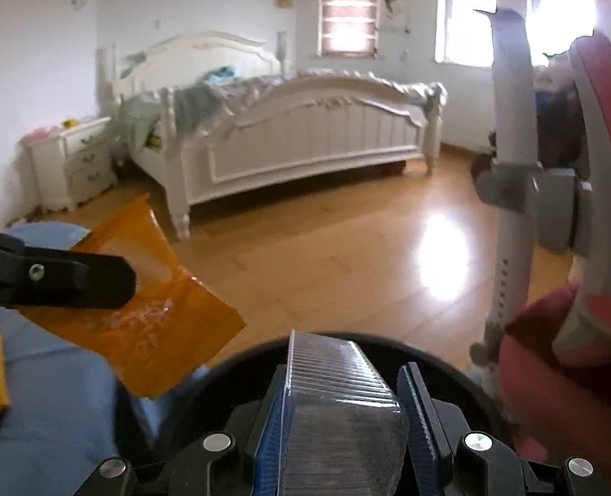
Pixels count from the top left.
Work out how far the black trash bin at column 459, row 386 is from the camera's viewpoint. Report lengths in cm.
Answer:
About 26.4 cm from the camera.
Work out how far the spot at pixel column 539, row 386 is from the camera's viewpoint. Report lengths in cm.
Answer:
About 31.3 cm from the camera.
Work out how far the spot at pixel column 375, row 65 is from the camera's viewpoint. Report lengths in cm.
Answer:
About 358.4 cm from the camera.
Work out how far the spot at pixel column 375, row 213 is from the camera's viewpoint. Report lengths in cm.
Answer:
About 180.2 cm from the camera.
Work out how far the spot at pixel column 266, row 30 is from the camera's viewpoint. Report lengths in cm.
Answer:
About 331.7 cm from the camera.
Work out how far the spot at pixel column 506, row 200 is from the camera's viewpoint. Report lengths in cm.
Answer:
About 44.8 cm from the camera.
